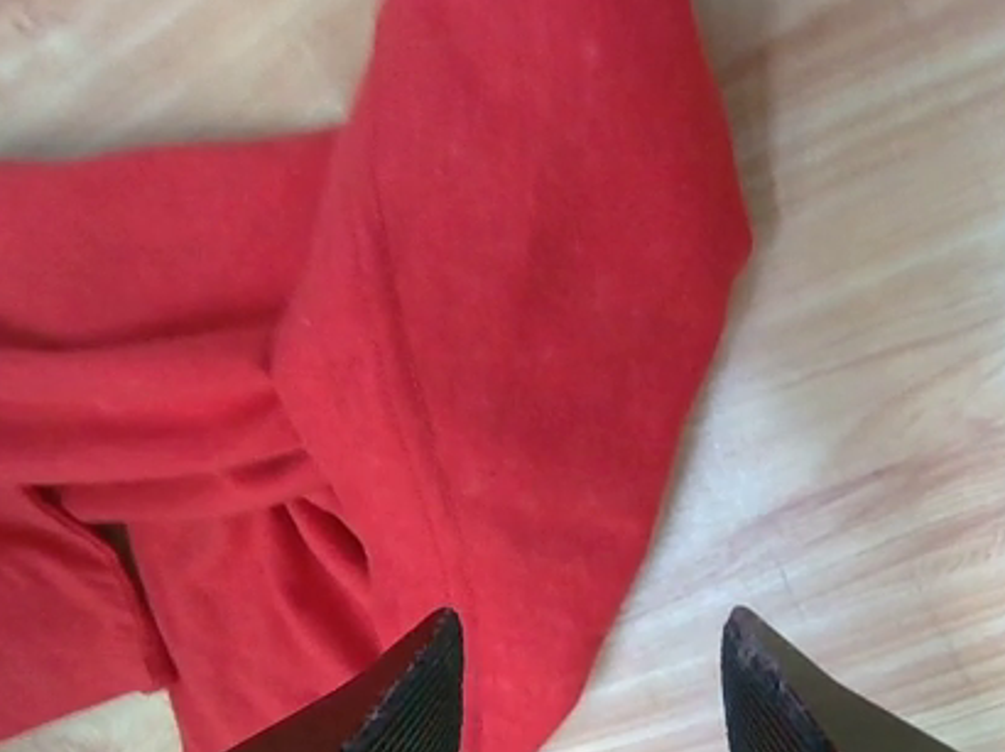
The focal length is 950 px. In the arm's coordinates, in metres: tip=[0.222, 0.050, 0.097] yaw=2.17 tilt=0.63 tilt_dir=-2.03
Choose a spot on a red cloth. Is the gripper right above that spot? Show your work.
Red cloth: pixel (368, 368)
Where the gripper would land: (718, 487)
Offset right in the picture ≈ -0.064 m
Offset up in the picture ≈ 0.032 m
Picture right, in the arm's axes = (cos(yaw), sin(yaw)) = (cos(2.17), sin(2.17)) = (-0.564, 0.826)
Picture up, in the arm's axes = (-sin(yaw), cos(yaw)) = (-0.826, -0.564)
Move = offset right * picture right + offset up * picture up = -0.064 * (-0.564, 0.826) + 0.032 * (-0.826, -0.564) = (0.010, -0.071) m
Target = tip + move = (0.222, 0.050) + (0.010, -0.071) = (0.232, -0.021) m
Length of the move = sqrt(0.010^2 + (-0.071)^2) = 0.072 m
Lined up (within 0.02 m)? 0.072 >= 0.02, so no
